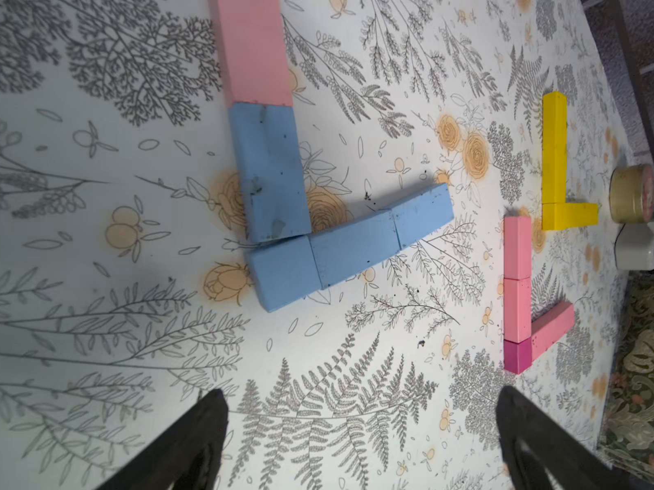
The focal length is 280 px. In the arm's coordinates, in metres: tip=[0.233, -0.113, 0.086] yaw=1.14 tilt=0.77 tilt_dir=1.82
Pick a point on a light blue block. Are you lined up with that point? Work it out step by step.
Light blue block: pixel (263, 125)
Where the gripper would land if lowered vertically: (280, 338)
Gap right in the picture: about -0.015 m
Gap up in the picture: about 0.102 m
Picture right, in the arm's axes = (cos(yaw), sin(yaw)) = (cos(1.14), sin(1.14)) = (0.418, 0.909)
Picture up, in the arm's axes = (-sin(yaw), cos(yaw)) = (-0.909, 0.418)
Move = gap right * picture right + gap up * picture up = -0.015 * (0.418, 0.909) + 0.102 * (-0.909, 0.418) = (-0.099, 0.029) m
New position = tip + move = (0.233, -0.113) + (-0.099, 0.029) = (0.134, -0.084) m
Length of the move = sqrt((-0.099)^2 + 0.029^2) = 0.103 m
Lined up (within 0.02 m)? 0.103 >= 0.02, so no
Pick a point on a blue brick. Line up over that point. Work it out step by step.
Blue brick: pixel (352, 247)
Where the gripper would land if lowered vertically: (280, 338)
Gap right in the picture: about 0.037 m
Gap up in the picture: about 0.047 m
Picture right, in the arm's axes = (cos(yaw), sin(yaw)) = (cos(1.14), sin(1.14)) = (0.418, 0.909)
Picture up, in the arm's axes = (-sin(yaw), cos(yaw)) = (-0.909, 0.418)
Move = gap right * picture right + gap up * picture up = 0.037 * (0.418, 0.909) + 0.047 * (-0.909, 0.418) = (-0.027, 0.053) m
New position = tip + move = (0.233, -0.113) + (-0.027, 0.053) = (0.206, -0.060) m
Length of the move = sqrt((-0.027)^2 + 0.053^2) = 0.059 m
Lined up to begin with (within 0.02 m)? 0.059 >= 0.02, so no
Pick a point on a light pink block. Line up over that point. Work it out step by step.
Light pink block: pixel (249, 26)
Where the gripper would land if lowered vertically: (280, 338)
Gap right in the picture: about -0.020 m
Gap up in the picture: about 0.143 m
Picture right, in the arm's axes = (cos(yaw), sin(yaw)) = (cos(1.14), sin(1.14)) = (0.418, 0.909)
Picture up, in the arm's axes = (-sin(yaw), cos(yaw)) = (-0.909, 0.418)
Move = gap right * picture right + gap up * picture up = -0.020 * (0.418, 0.909) + 0.143 * (-0.909, 0.418) = (-0.138, 0.042) m
New position = tip + move = (0.233, -0.113) + (-0.138, 0.042) = (0.095, -0.071) m
Length of the move = sqrt((-0.138)^2 + 0.042^2) = 0.144 m
Lined up to begin with (within 0.02 m)? 0.144 >= 0.02, so no
